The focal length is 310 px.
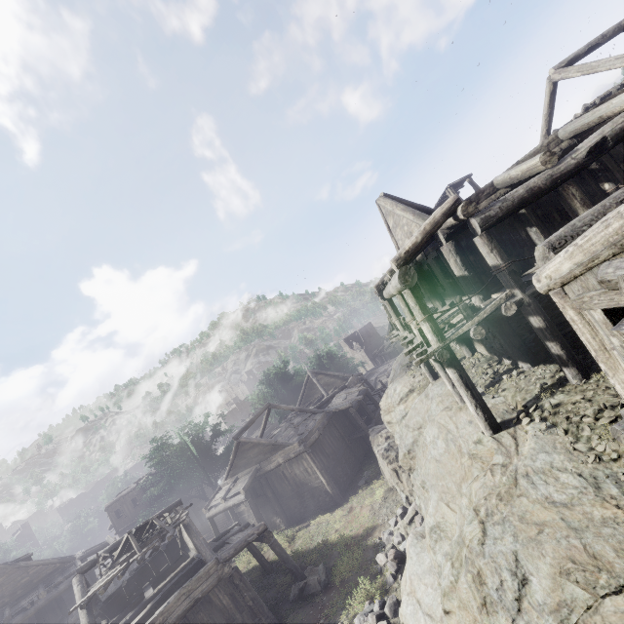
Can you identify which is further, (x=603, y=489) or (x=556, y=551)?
(x=603, y=489)

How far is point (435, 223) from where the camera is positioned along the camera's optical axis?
865cm

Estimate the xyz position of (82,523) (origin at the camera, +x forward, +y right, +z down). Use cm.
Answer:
(6294, -4632, 4258)

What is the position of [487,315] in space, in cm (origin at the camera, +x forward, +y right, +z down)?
(814, 457, 9)

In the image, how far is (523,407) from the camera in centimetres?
816

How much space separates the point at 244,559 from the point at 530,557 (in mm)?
22858

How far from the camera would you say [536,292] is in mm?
7758

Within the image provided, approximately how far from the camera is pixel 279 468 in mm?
22969

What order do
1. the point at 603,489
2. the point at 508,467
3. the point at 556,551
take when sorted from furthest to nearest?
1. the point at 508,467
2. the point at 603,489
3. the point at 556,551

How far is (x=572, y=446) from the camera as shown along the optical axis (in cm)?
609

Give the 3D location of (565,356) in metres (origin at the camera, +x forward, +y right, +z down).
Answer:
(7.55, 6.12, 1.07)

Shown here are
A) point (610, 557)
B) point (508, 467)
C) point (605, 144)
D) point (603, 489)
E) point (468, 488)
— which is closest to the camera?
point (610, 557)

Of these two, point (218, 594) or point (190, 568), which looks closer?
point (218, 594)

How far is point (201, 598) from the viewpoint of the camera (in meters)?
12.8

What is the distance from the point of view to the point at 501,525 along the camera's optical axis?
552 cm

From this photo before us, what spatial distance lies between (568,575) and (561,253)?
4413 millimetres

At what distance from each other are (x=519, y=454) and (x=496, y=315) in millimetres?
3427

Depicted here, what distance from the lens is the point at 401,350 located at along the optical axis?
53375 millimetres

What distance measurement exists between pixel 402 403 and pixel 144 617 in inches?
595

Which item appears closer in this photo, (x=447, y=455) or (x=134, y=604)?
(x=447, y=455)

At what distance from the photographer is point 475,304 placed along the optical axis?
1025 centimetres

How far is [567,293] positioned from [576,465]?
3.41 meters

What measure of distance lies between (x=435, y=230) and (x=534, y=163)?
9.58 ft
